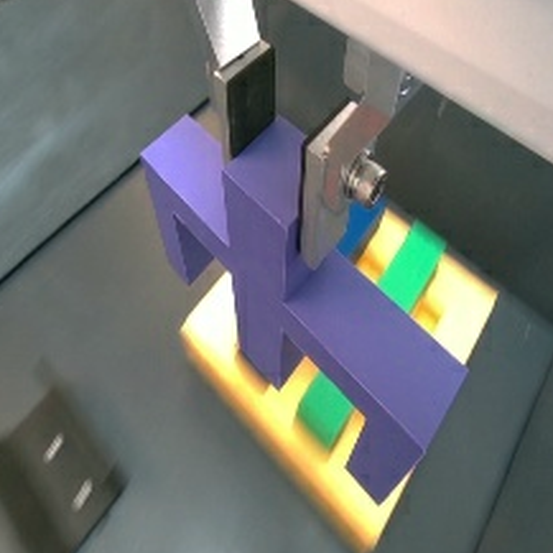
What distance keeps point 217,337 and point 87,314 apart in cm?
17.9

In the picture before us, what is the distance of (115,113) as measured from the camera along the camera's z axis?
1.808ft

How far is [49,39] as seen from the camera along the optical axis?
1.655 ft

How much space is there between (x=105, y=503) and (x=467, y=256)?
45.5 centimetres

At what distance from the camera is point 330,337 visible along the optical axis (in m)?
0.153

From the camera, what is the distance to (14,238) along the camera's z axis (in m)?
0.483

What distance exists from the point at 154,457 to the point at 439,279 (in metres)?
0.326

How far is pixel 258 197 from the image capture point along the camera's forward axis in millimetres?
136

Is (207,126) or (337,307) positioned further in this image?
(207,126)

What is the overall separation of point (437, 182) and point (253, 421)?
12.08 inches

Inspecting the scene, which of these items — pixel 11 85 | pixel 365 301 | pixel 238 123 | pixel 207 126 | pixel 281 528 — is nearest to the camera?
pixel 238 123

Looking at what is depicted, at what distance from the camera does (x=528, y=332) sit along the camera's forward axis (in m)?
0.462

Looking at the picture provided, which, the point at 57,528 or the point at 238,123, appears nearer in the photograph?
the point at 238,123

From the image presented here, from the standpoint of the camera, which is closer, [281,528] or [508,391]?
[281,528]

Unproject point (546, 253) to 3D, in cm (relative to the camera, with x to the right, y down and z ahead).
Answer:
(28.9, -1.8, 43.5)

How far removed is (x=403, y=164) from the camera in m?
0.509

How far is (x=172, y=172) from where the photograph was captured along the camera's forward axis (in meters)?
0.191

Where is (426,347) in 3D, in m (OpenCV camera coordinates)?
(0.057, 0.020, 0.152)

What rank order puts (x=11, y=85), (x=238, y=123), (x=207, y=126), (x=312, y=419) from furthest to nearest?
(x=207, y=126)
(x=11, y=85)
(x=312, y=419)
(x=238, y=123)

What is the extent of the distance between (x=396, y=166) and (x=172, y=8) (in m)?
0.376

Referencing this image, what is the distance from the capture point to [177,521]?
1.200ft

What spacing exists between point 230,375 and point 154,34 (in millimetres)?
420

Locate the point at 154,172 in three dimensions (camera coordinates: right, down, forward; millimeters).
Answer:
(-60, -38, 192)
